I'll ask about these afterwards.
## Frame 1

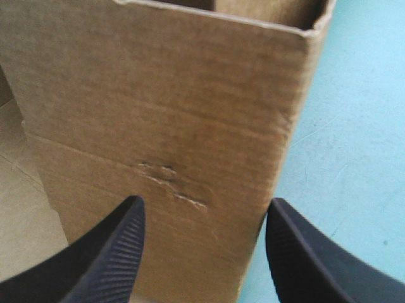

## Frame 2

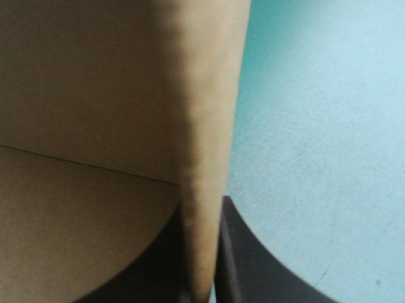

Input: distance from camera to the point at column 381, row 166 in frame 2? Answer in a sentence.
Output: The distance from the camera to the point at column 381, row 166 in frame 2 is 27.9 centimeters.
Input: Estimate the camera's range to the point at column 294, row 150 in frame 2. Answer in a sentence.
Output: The depth of the point at column 294, row 150 in frame 2 is 28.5 centimeters.
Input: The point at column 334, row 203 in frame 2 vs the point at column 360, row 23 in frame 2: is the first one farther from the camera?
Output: no
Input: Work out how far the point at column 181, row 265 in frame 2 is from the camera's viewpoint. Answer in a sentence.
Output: In camera coordinates, the point at column 181, row 265 in frame 2 has a depth of 7.4 centimeters.
